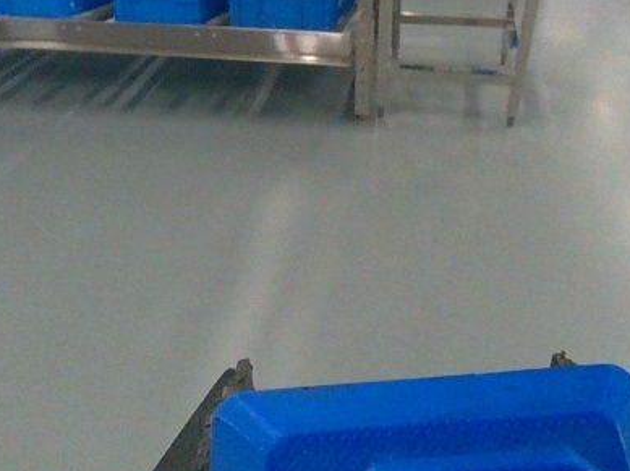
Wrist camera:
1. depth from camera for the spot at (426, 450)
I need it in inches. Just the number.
2.5
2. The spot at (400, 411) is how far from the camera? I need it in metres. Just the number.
0.065
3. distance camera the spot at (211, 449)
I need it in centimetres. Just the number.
7.2
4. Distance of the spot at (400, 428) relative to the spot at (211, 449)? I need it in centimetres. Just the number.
2.2
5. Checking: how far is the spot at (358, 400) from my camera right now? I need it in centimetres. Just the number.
6.6
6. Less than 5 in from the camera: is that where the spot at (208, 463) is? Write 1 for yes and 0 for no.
1
